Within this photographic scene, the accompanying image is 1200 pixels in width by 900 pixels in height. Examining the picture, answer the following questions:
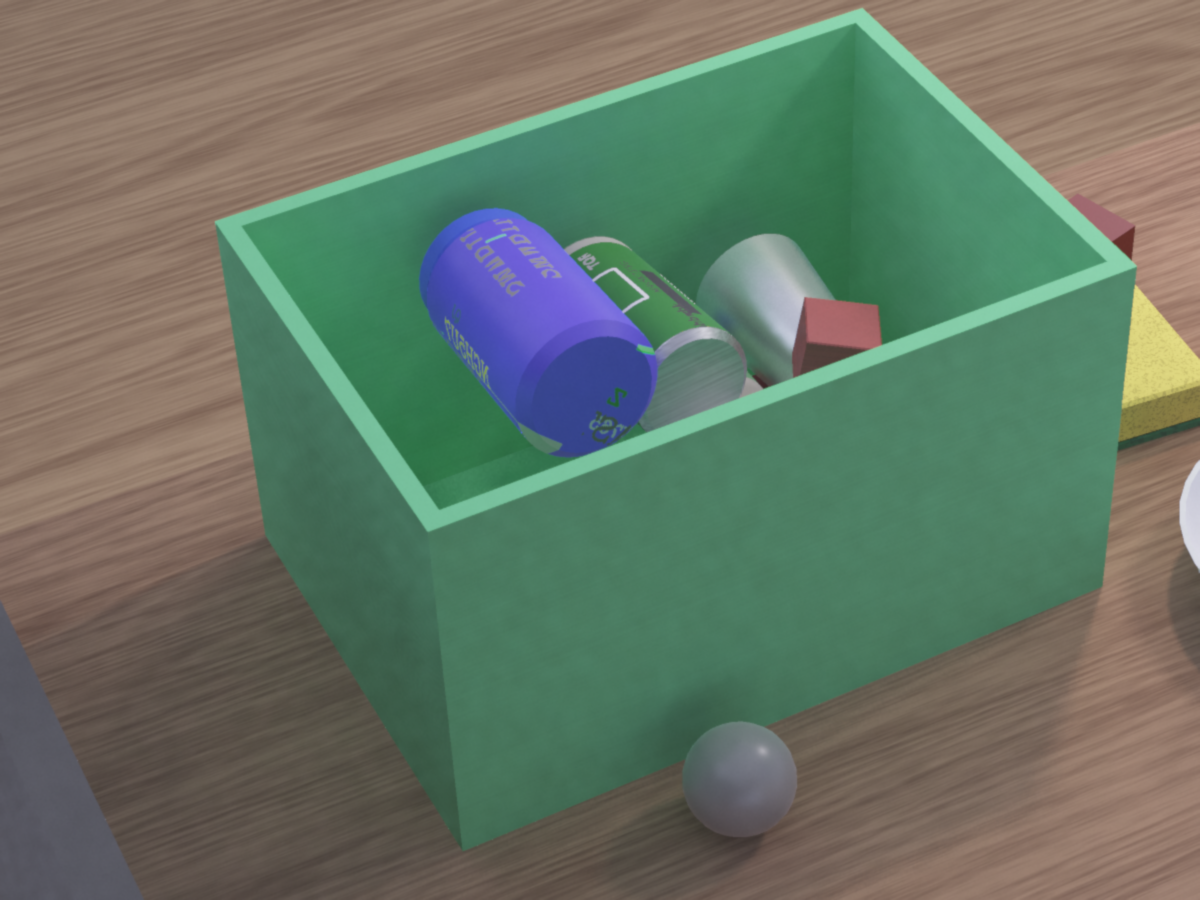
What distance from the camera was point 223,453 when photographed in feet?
9.260

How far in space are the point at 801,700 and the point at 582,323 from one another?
240 millimetres

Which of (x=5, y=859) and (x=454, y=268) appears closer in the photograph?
(x=5, y=859)

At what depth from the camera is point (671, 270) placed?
1.632 meters

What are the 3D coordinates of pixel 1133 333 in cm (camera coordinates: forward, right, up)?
(166.8, 30.5, 6.7)

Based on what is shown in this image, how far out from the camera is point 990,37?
3.293 meters

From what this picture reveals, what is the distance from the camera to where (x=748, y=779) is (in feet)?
4.627

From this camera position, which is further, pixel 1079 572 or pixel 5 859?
pixel 1079 572

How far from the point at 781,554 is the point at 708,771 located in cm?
11.1

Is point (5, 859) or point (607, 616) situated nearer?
point (5, 859)

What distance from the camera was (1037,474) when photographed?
4.861 ft

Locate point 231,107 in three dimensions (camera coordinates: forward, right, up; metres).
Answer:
(3.250, -0.411, 0.382)

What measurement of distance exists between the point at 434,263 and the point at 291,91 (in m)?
1.809

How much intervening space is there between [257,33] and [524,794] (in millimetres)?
2051

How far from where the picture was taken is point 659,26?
3.335 m

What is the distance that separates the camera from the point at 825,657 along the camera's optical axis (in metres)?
1.491

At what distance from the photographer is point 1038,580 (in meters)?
1.537
